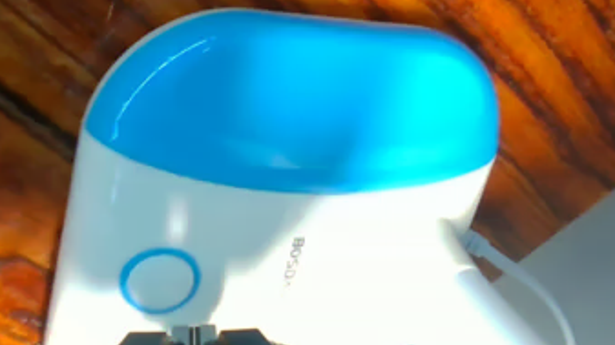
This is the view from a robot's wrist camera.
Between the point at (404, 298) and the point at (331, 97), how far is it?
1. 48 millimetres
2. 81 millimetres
2
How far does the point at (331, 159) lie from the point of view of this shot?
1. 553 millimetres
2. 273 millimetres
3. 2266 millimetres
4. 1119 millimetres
2
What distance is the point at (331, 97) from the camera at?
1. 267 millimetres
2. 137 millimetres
1
